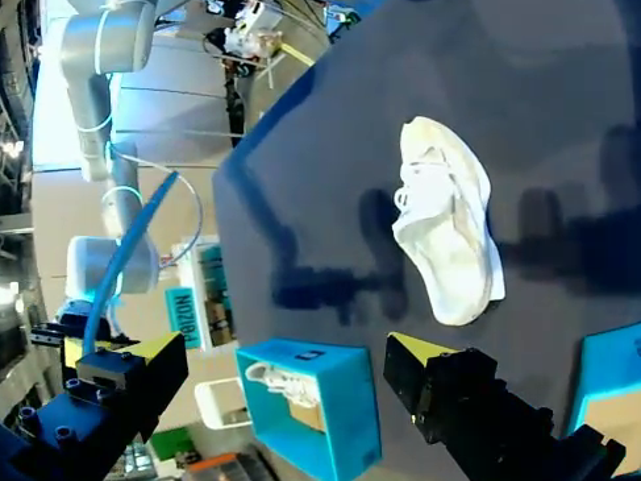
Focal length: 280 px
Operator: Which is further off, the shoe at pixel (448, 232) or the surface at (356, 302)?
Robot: The surface at (356, 302).
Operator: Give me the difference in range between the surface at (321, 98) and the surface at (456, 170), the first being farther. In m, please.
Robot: 0.242m.
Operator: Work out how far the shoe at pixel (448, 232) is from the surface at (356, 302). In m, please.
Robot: 0.295m.
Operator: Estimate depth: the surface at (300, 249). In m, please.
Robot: 0.671m.
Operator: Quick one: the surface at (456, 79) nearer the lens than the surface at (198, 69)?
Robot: Yes.
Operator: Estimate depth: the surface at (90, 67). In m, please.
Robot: 0.262m.
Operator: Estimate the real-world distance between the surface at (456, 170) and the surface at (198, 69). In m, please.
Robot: 2.818m.
